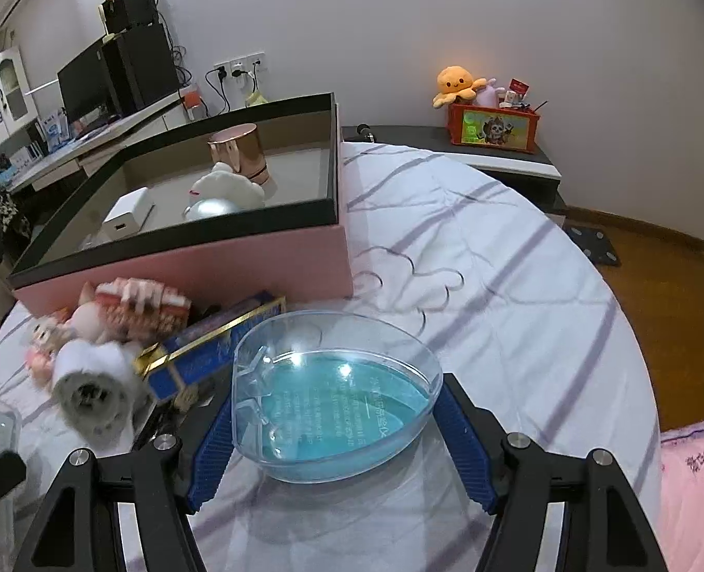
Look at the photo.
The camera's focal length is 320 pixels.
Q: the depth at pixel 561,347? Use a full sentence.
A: The distance between the lens and pixel 561,347 is 131 mm.
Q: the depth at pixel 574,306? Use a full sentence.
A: The distance between the lens and pixel 574,306 is 147 mm.
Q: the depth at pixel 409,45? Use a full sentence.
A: The distance between the lens and pixel 409,45 is 952 mm.
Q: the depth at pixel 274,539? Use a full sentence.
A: The distance between the lens and pixel 274,539 is 88 mm.
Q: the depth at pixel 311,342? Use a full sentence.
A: The distance between the lens and pixel 311,342 is 110 mm.
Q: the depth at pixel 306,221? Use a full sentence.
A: The distance between the lens and pixel 306,221 is 138 mm.
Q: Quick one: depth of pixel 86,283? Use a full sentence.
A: In camera coordinates, pixel 86,283 has a depth of 149 mm.
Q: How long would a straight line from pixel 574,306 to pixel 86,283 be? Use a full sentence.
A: The estimated distance from pixel 86,283 to pixel 574,306 is 290 mm.
